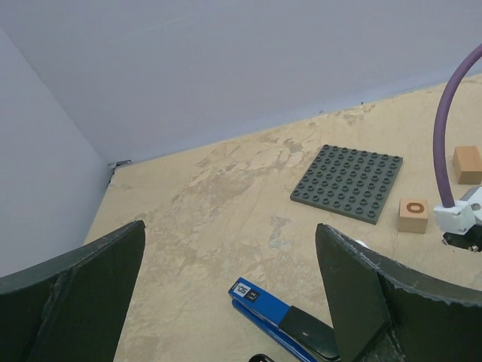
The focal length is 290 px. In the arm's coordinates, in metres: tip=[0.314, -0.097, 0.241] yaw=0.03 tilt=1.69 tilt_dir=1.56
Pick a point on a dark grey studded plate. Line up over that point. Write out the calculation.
Dark grey studded plate: at (348, 183)
Spot straight below the gripper: below the image
Gap right in the image ≈ 0.108 m
Gap up in the image ≈ 0.230 m
Image right, in the arm's axes = (cos(yaw), sin(yaw)) = (cos(0.03), sin(0.03)) = (1.000, 0.030)
Image up, in the arm's axes = (-sin(yaw), cos(yaw)) = (-0.030, 1.000)
Move = gap right × image right + gap up × image up = 0.108 × (1.000, 0.030) + 0.230 × (-0.030, 1.000) = (0.101, 0.233) m
Target = tip + move = (0.314, -0.097) + (0.101, 0.233) = (0.415, 0.136) m
Distance to move = √(0.101² + 0.233²) = 0.254 m
Lined up before the move (within 0.02 m)? 0.254 ≥ 0.02, so no
